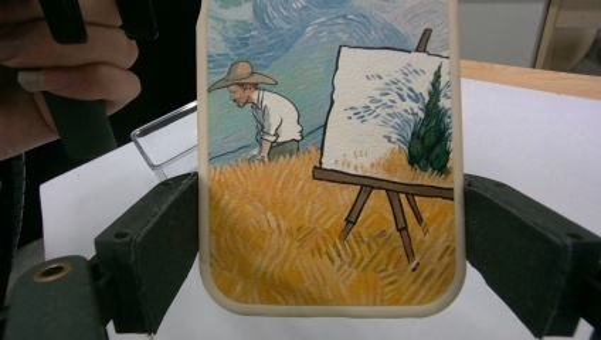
measured depth of the painted case seen at (329, 155) = 3 inches
the surface at (336, 34) depth = 3 inches
more distant of the surface at (366, 97) / the surface at (126, 159) = the surface at (126, 159)
the surface at (298, 58) / the painted case seen at (329, 155) distance = 1 inch
range to the surface at (367, 275) = 3 inches
viewer distance to the surface at (289, 87) = 3 inches
